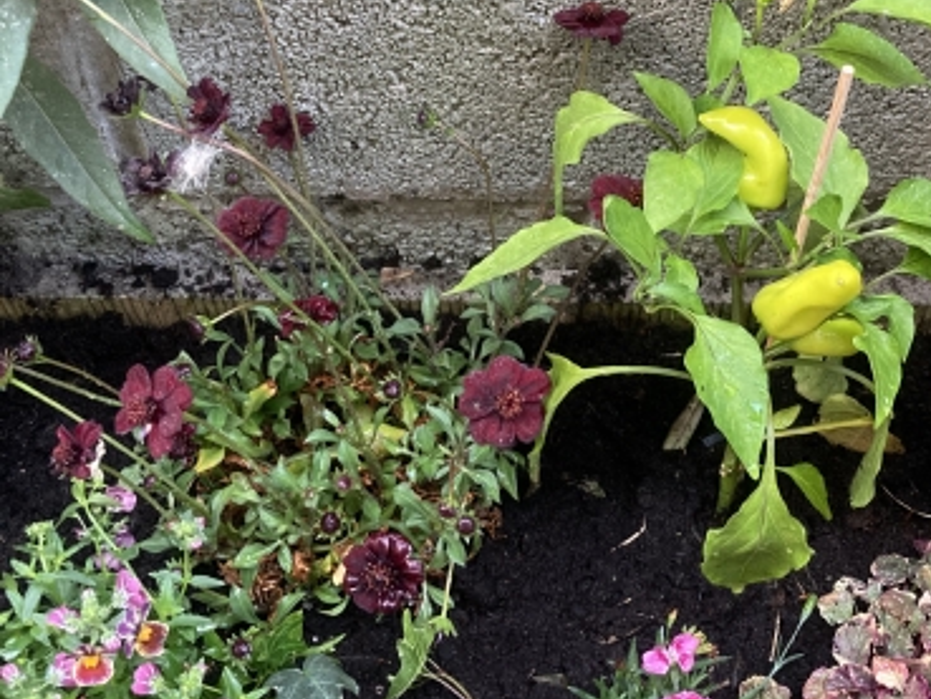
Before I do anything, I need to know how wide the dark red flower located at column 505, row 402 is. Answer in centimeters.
4.4cm
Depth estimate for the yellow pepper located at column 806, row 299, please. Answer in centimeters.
82.4cm
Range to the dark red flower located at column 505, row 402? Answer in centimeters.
86.2cm
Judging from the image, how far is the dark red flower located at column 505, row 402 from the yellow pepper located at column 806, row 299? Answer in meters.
0.156m
